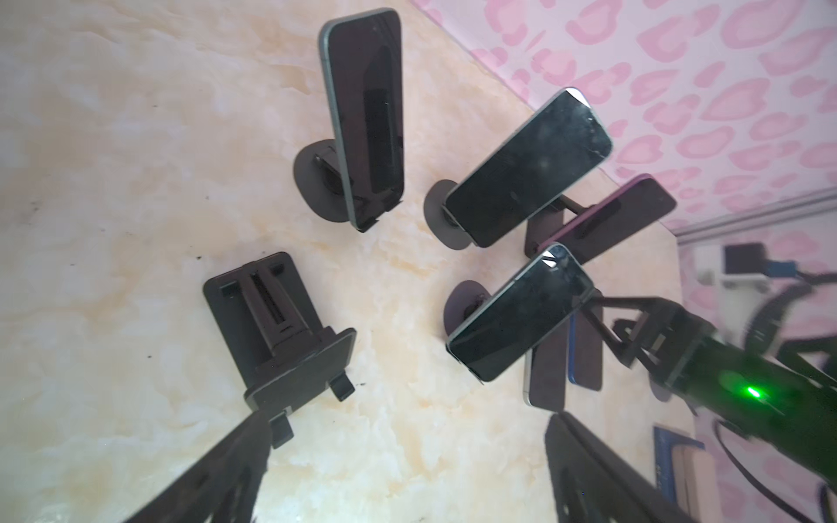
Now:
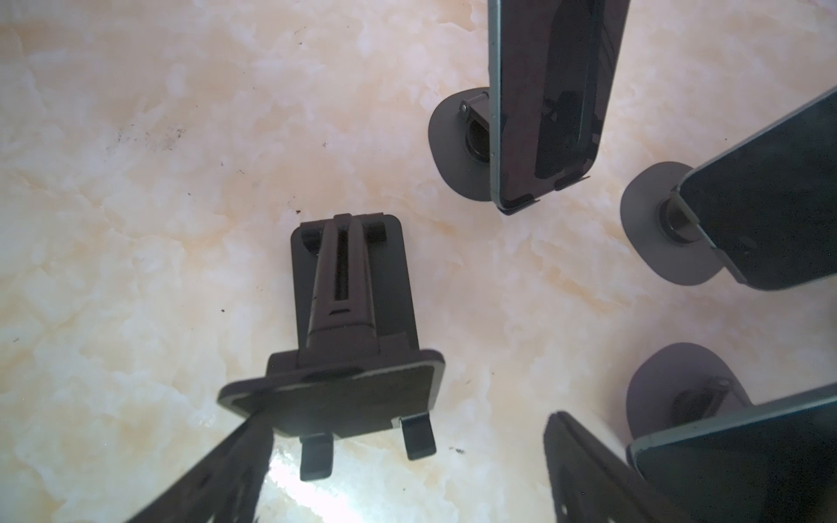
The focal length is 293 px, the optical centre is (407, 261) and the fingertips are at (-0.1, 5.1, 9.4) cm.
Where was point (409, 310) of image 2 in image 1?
[312, 309]
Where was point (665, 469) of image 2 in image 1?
[462, 346]
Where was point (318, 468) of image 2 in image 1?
[282, 436]
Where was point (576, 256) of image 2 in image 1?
[405, 246]
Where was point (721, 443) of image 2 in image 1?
[482, 322]
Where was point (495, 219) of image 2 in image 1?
[354, 233]
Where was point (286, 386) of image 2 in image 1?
[281, 375]
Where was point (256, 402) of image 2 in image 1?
[264, 392]
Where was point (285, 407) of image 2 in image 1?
[276, 393]
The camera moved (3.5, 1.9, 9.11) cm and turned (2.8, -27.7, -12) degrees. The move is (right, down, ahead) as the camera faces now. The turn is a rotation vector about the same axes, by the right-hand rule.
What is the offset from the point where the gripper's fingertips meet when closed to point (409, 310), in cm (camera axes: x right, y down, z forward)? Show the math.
In image 1: (312, 309)
Lens distortion: small
With the camera's turn undone = (312, 309) rotated by (-2.8, 27.7, 12) degrees = (447, 316)
Parallax in x = 447 - 409 = 38 px
Pixels from centre = 447 - 407 = 40 px
Depth = (focal length * move right - pixels from centre * move ahead) / parallax = (293 * 3.5 - 40 * 9.11) / 38 = (1025.5 - 364.4) / 38 = 661.1 / 38 = 17.4 cm
Right of the camera = (x - centre x) * depth / focal length = (409 - 407) * 17.4 / 293 = 0.1 cm
Down from the camera = (y - centre y) * depth / focal length = (310 - 261) * 17.4 / 293 = 2.9 cm
Offset = (right, down, depth) - fingertips = (0.1, 2.9, 17.4) - (-0.1, 5.1, 9.4) = (0.2, -2.2, 8.0) cm
Between the fingers? no
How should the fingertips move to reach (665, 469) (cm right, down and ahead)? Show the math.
In image 1: (462, 346)
Lens distortion: small
With the camera's turn undone = (462, 346) rotated by (-2.8, 27.7, 12) degrees = (612, 413)
Parallax in y = 413 - 469 = -56 px
Pixels from centre = 413 - 261 = 152 px
Depth = (focal length * move down - pixels from centre * move ahead) / parallax = (293 * 1.9 - 152 * 9.11) / (-56) = (556.7 - 1384.72) / (-56) = -828.02 / (-56) = 14.8 cm
Right of the camera ≈ 13.1 cm
Down from the camera ≈ 9.9 cm
Offset = (right, down, depth) - fingertips = (13.1, 9.9, 14.8) - (-0.1, 5.1, 9.4) = (13.2, 4.8, 5.4) cm
Between the fingers? no
